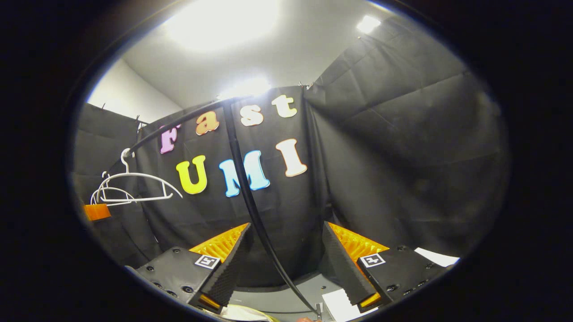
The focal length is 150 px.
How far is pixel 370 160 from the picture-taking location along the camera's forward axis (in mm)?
682

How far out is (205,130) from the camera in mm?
1001

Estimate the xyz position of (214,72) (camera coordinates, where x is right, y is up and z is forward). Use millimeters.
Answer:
(-1341, 1914, 1825)

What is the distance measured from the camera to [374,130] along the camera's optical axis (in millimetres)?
602

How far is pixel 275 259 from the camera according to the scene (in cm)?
24.9

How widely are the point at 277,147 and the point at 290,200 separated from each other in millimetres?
432

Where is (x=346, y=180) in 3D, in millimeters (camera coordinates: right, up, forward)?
(362, -109, 827)

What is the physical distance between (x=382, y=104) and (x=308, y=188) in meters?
0.758

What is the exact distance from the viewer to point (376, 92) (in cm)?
52.4

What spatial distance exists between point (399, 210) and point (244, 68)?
9.765ft

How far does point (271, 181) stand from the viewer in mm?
954

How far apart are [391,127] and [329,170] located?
1.831 feet

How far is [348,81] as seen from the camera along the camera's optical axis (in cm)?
71.0

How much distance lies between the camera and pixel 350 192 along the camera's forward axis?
78.6cm

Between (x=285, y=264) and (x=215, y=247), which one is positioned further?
(x=285, y=264)

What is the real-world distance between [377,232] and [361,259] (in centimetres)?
76.4

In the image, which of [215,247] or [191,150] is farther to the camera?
[191,150]

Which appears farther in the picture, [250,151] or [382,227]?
[250,151]

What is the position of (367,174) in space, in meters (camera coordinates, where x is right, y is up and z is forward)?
(0.433, -0.063, 0.697)

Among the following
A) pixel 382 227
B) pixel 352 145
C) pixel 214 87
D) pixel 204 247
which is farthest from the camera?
pixel 214 87

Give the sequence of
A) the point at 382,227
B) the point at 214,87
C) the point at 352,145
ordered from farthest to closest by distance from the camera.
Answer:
the point at 214,87 > the point at 352,145 > the point at 382,227

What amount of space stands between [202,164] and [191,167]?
0.102m

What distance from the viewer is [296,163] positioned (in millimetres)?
1011
